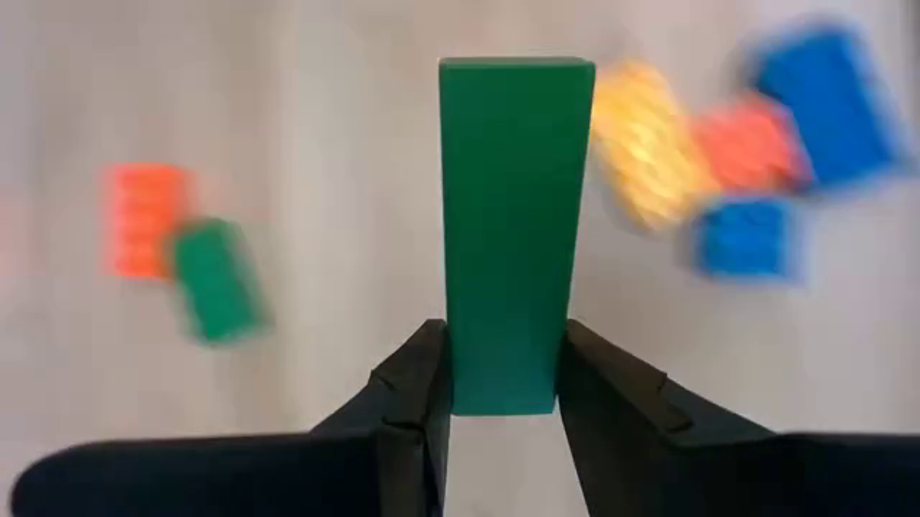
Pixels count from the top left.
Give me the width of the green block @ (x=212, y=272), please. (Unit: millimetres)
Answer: Roughly 33 millimeters.
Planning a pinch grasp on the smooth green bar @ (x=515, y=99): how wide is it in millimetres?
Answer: Maybe 23 millimeters.
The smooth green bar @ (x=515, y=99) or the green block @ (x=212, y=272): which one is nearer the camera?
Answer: The smooth green bar sits closer.
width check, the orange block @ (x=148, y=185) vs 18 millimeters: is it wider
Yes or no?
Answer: yes
